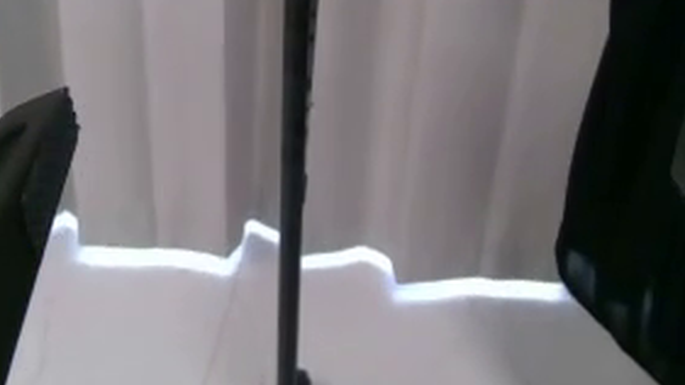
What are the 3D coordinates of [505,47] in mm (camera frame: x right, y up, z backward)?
(246, 219, -1188)

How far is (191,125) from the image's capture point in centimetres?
131.2

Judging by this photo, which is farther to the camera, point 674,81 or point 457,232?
point 457,232

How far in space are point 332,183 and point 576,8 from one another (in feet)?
1.637

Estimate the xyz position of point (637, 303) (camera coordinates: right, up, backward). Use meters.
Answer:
(0.332, -0.124, -0.909)

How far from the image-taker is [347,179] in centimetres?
137.6

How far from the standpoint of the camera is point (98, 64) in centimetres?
126.1

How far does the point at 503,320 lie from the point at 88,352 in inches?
27.33

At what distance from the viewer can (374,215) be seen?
1.413 metres

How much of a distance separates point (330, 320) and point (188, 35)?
0.533 meters

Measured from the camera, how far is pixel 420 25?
119.2 centimetres

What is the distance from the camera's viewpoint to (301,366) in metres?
1.288

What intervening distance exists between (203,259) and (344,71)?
1.461ft

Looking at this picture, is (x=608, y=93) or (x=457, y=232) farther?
(x=457, y=232)

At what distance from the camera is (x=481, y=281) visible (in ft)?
4.691

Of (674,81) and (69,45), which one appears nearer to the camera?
(674,81)

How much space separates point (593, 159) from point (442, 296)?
582 mm

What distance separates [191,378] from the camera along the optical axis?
1.240m

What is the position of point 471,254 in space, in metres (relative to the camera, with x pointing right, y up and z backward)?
(0.225, -0.108, -1.396)

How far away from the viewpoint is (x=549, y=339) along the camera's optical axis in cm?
137.3

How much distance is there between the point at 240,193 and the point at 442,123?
39.0 centimetres
